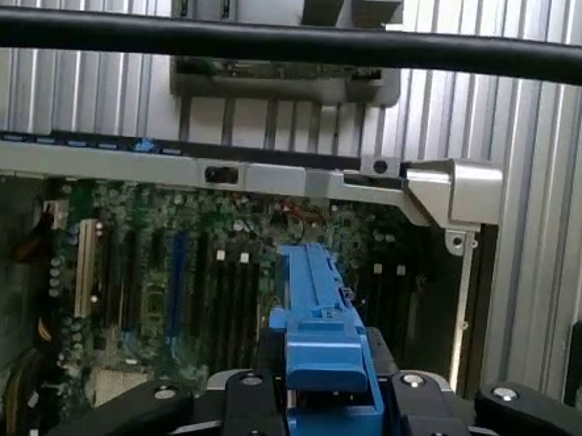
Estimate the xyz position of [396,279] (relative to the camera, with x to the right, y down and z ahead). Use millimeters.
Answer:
(95, 55, 468)

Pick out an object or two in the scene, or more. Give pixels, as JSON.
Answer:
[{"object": "thick black cable", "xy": [281, 44]}]

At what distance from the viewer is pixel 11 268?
0.410 meters

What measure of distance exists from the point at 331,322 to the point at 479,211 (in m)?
0.210

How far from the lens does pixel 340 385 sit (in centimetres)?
11.1

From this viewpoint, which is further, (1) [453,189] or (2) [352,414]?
(1) [453,189]

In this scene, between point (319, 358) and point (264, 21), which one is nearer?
point (319, 358)

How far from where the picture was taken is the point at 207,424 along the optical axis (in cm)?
10.3

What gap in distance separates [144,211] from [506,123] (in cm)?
33.8

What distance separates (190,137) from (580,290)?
39.0 cm

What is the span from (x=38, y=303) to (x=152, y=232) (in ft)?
0.394

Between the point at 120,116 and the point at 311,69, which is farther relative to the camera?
the point at 120,116

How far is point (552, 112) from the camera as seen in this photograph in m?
0.474

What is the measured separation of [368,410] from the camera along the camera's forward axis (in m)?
0.111

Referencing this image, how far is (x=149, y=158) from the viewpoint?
30.6cm

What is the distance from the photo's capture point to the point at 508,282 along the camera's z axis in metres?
0.487

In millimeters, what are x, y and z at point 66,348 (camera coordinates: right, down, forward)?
(-206, 120, 472)

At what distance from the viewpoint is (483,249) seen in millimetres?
316
